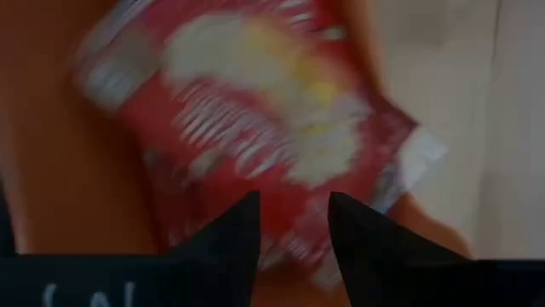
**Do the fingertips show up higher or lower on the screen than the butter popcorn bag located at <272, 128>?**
lower

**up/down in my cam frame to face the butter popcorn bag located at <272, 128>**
up

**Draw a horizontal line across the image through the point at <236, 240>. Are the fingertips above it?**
yes

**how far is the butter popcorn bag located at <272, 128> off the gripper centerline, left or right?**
11 millimeters to the left

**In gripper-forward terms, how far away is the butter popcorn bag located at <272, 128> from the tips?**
about 23 millimeters

